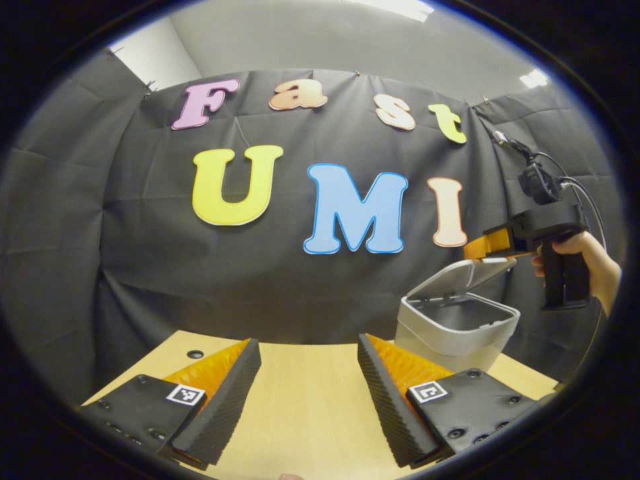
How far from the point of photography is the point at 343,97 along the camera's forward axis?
554 mm

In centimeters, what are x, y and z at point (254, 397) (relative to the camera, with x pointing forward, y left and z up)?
(32.0, 13.1, -37.9)

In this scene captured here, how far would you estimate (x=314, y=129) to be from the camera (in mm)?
545

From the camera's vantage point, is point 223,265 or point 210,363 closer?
point 210,363

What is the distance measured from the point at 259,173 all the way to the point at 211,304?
441 mm

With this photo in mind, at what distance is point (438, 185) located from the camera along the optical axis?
1.878 feet

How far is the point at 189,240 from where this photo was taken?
0.52 metres

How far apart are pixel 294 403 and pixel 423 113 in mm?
1044

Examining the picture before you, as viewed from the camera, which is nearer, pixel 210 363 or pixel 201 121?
pixel 210 363

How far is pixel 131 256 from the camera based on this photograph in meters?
0.49

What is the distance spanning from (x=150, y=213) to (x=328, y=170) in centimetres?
55.6

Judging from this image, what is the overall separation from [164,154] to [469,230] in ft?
3.39

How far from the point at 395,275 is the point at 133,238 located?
82.6 centimetres

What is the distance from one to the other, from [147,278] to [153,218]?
0.22 metres

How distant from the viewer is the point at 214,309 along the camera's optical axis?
20.97 inches

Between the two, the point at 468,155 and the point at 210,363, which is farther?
the point at 468,155

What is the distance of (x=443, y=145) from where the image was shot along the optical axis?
584mm

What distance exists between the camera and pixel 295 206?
54.4 centimetres

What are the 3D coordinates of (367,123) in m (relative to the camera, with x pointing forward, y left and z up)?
(0.560, -0.154, 0.407)

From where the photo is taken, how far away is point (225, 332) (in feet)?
1.77

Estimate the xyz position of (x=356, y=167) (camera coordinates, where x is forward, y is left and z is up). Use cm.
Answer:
(55.2, -10.2, 22.5)
